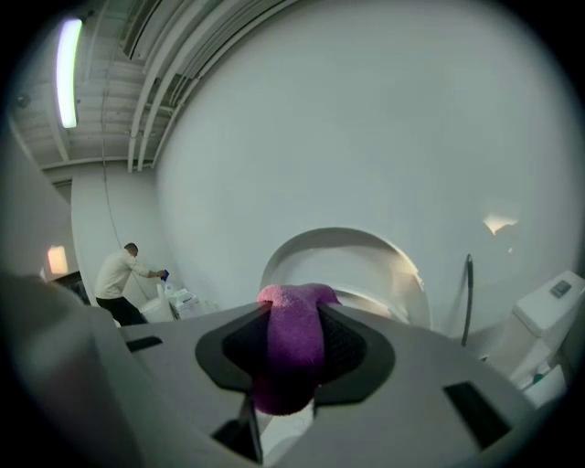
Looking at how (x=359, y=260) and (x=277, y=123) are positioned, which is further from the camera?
(x=277, y=123)

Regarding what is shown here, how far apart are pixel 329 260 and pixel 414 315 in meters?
0.196

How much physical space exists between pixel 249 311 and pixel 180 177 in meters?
1.689

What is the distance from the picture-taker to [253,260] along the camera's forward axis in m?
0.807

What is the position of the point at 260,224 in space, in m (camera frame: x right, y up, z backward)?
(-0.181, 0.051, -0.703)

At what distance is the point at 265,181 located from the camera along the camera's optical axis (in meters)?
0.624

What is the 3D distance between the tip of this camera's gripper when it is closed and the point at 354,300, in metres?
0.144

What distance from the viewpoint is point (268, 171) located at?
1.980 feet

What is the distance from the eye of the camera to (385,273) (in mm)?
219

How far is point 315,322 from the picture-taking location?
87mm

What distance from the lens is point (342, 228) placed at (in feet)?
0.778

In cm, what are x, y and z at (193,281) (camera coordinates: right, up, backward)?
(-123.8, -56.6, -140.2)

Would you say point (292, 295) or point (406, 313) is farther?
point (406, 313)

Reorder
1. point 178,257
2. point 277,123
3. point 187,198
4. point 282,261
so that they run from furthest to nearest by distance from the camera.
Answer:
point 178,257, point 187,198, point 277,123, point 282,261

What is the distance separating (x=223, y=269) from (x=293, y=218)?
790 millimetres

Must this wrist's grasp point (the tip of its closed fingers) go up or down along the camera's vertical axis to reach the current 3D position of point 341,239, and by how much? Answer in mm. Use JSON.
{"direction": "up", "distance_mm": 44}

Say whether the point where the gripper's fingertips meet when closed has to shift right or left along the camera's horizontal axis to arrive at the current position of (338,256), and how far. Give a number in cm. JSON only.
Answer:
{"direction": "right", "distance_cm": 9.1}

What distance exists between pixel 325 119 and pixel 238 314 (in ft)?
1.815

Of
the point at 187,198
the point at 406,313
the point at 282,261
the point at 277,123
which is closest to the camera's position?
the point at 406,313

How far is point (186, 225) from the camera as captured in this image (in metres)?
1.173

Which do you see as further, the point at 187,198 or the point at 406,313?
the point at 187,198

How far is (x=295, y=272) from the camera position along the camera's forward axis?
0.312 m

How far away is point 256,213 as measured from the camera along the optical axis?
69.9 centimetres

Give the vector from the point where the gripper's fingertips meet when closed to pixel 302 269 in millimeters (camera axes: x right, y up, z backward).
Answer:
(21, -25, -198)

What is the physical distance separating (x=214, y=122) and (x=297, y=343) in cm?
128.2

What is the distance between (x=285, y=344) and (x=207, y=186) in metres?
1.109

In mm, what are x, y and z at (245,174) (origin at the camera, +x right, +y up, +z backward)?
(-270, 322, -683)
